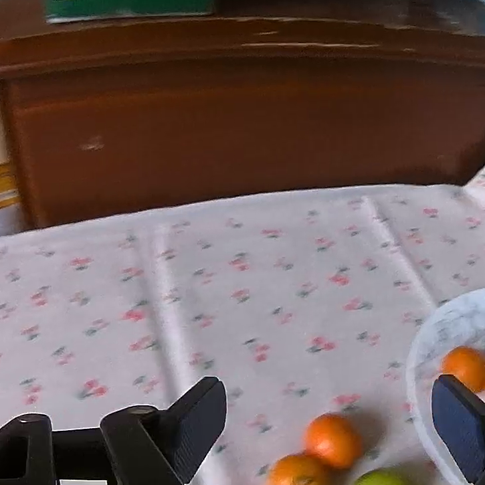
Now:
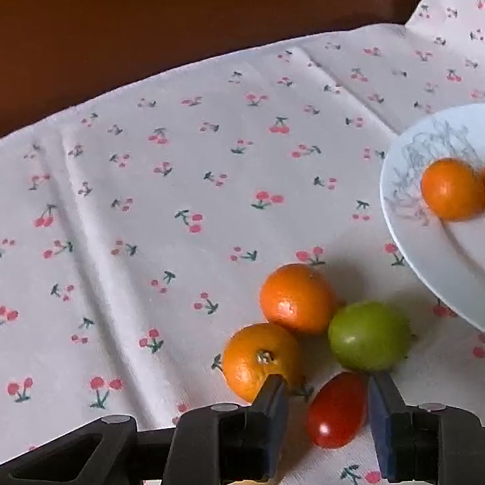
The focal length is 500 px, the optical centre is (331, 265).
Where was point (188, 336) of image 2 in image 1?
[243, 447]
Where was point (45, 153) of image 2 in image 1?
[140, 248]
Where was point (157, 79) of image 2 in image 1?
[245, 201]
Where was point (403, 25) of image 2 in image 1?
[462, 186]
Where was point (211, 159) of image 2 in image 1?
[281, 296]
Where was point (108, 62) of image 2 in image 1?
[205, 177]
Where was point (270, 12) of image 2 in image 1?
[351, 160]
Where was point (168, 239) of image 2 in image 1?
[237, 361]
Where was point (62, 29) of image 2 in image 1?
[172, 141]
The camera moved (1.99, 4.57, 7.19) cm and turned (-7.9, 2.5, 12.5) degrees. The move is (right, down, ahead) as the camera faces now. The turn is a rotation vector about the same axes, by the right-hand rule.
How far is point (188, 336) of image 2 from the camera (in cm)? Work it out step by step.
Match in image 1: (243, 447)
Lens distortion: too large to triangulate
Depth: about 21.3 cm
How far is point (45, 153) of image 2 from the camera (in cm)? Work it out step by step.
Match in image 1: (140, 248)
Lens distortion: too large to triangulate
Depth: about 28.7 cm
